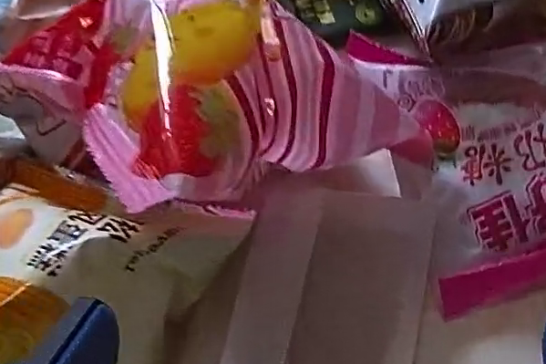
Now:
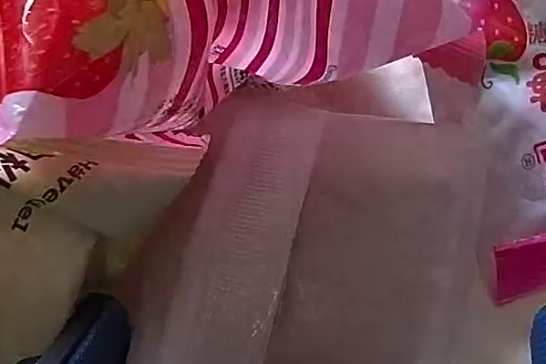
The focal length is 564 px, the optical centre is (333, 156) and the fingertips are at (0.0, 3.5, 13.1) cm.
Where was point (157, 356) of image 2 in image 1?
[219, 356]
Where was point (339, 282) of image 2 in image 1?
[335, 305]
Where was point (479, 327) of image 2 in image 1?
[432, 335]
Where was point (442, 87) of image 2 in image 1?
[405, 170]
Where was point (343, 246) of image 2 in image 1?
[339, 278]
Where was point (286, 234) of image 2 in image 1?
[301, 273]
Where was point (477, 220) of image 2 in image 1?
[427, 261]
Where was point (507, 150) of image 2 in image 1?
[448, 212]
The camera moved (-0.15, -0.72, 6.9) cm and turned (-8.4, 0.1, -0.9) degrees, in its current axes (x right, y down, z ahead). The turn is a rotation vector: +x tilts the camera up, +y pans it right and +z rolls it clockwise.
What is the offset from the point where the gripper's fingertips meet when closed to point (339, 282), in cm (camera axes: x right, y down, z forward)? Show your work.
In image 1: (335, 305)
Lens distortion: small
Corrected for the turn = (335, 305) rotated by (8.4, -0.1, 0.9) degrees = (332, 219)
Disparity in y = 219 - 282 = -63 px
Pixels from centre = 219 - 156 = 63 px
Depth = (focal length * move down - pixels from centre * move ahead) / disparity = (564 * (-0.72) - 63 * 6.9) / (-63) = (-406.08 - 434.7) / (-63) = -840.78 / (-63) = 13.3 cm
Right of the camera = (x - centre x) * depth / focal length = (339 - 333) * 13.3 / 564 = 0.1 cm
Down from the camera = (y - centre y) * depth / focal length = (282 - 156) * 13.3 / 564 = 3.0 cm
From the fingertips = (right, down, depth) - fingertips = (0.1, 3.0, 13.3) - (0.0, 3.5, 13.1) = (0.1, -0.5, 0.2) cm
Between the fingers? yes
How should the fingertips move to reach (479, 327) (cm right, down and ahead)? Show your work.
In image 1: (432, 335)
Lens distortion: significant, but it mostly cancels in the depth
Corrected for the turn = (432, 335) rotated by (8.4, -0.1, 0.9) degrees = (425, 249)
Disparity in y = 249 - 327 = -78 px
Pixels from centre = 249 - 156 = 93 px
Depth = (focal length * move down - pixels from centre * move ahead) / disparity = (564 * (-0.72) - 93 * 6.9) / (-78) = (-406.08 - 641.7) / (-78) = -1047.78 / (-78) = 13.4 cm
Right of the camera ~ 3.7 cm
Down from the camera ~ 4.3 cm
From the fingertips = (right, down, depth) - fingertips = (3.7, 4.3, 13.4) - (0.0, 3.5, 13.1) = (3.7, 0.8, 0.3) cm
Between the fingers? maybe
